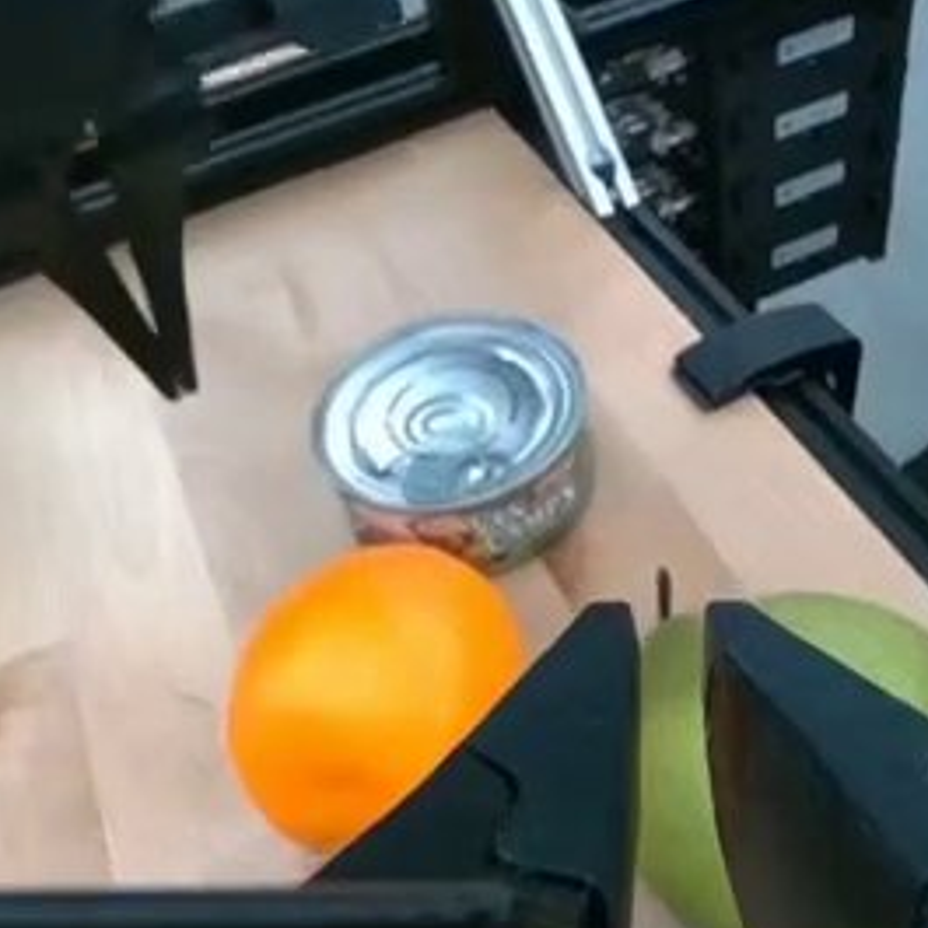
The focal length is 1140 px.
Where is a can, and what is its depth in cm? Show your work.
Location: (449, 418)
Opposite edges: (316, 442), (590, 442)
Size in pixels = 590 − 316 = 274 px
Actual size ≈ 8.0 cm
Distance = focal length × actual size ÷ size in pixels = 1140 × 8.0 ÷ 274 = 33.3 cm
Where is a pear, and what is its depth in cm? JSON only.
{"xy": [870, 639], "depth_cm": 23.3}
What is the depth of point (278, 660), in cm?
25.2
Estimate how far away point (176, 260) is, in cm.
29.2
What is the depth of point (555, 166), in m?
0.486
